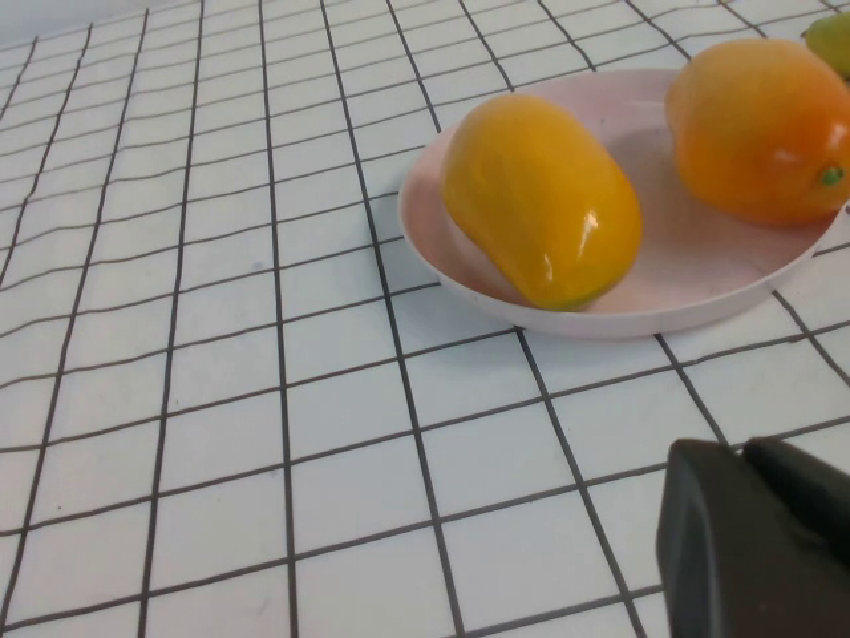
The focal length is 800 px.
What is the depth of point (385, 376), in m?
0.308
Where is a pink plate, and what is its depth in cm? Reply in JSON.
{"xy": [638, 313], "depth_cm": 28.2}
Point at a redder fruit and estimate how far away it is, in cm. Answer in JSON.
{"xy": [764, 126], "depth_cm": 28.8}
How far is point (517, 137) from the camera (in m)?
0.305
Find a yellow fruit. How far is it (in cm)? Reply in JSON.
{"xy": [545, 200], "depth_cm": 28.5}
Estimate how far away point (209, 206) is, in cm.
42.7
